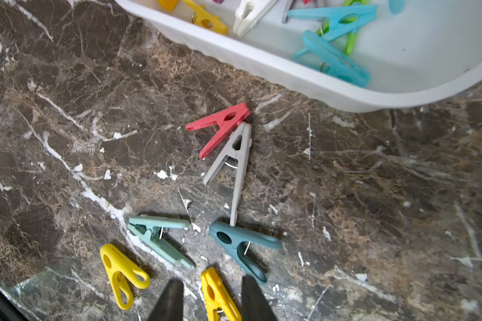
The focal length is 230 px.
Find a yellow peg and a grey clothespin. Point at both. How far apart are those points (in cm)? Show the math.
Yellow peg: at (215, 293), depth ~ 18.4 cm
Grey clothespin: at (239, 153), depth ~ 18.0 cm
Difference across the image ~ 10.8 cm
Depth difference = 18.4 - 18.0 = 0.4 cm
Total distance = sqrt(difference across the image**2 + depth difference**2) = sqrt(10.8**2 + 0.4**2) = 10.8 cm
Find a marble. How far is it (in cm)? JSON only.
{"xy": [47, 97], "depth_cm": 26.2}
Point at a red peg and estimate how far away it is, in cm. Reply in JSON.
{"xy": [230, 117], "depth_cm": 19.3}
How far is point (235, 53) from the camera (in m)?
0.13
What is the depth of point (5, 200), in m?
0.28
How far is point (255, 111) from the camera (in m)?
0.19
